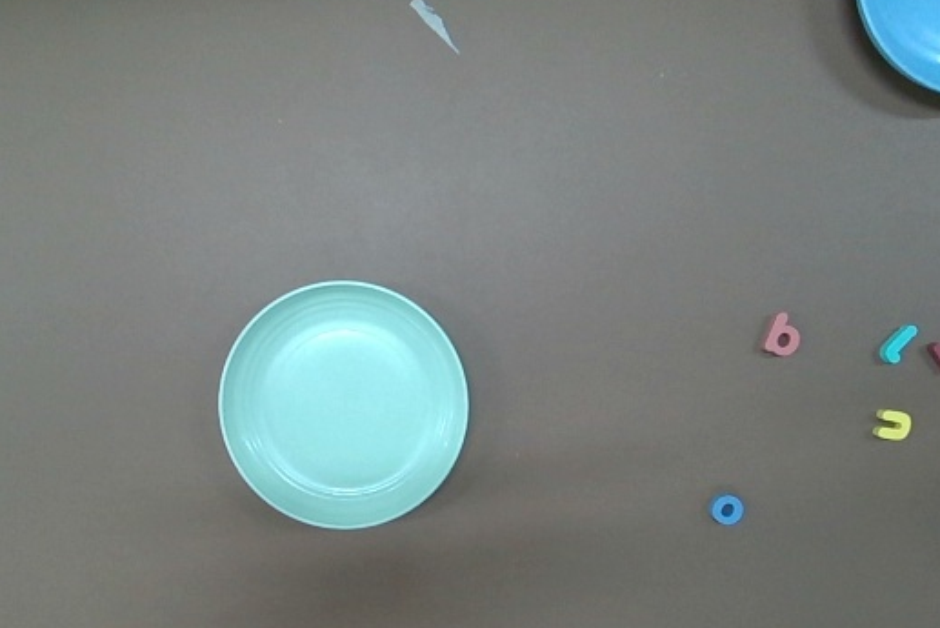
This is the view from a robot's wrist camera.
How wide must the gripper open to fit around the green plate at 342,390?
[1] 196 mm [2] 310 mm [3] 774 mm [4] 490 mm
1

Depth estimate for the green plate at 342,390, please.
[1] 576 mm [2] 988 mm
1

